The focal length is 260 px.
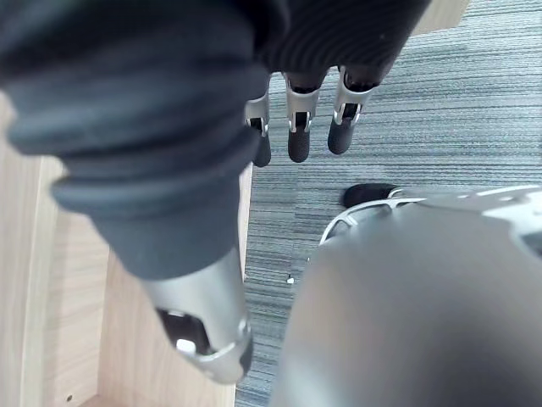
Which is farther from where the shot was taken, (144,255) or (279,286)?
(279,286)

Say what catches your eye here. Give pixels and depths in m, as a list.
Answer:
- carpet [440, 102]: 0.532 m

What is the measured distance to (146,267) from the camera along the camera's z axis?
6.4cm

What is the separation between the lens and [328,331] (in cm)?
9.7

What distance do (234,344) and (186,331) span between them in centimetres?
1.6

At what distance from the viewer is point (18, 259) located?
20.8 cm

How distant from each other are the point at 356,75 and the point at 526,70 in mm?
638

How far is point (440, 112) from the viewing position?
1.741ft

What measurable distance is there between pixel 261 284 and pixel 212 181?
593 millimetres

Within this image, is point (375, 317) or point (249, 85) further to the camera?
point (375, 317)

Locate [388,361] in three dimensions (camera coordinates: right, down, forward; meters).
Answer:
(0.041, 0.049, 0.083)

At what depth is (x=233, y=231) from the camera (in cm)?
7.1

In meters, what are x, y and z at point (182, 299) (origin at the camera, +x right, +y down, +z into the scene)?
(-0.021, 0.023, 0.068)

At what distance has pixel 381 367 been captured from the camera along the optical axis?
0.08 metres

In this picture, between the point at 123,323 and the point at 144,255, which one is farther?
the point at 123,323

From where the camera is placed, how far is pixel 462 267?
4.67 inches

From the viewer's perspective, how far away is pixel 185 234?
0.06m

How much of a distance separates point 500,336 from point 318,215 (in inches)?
20.14
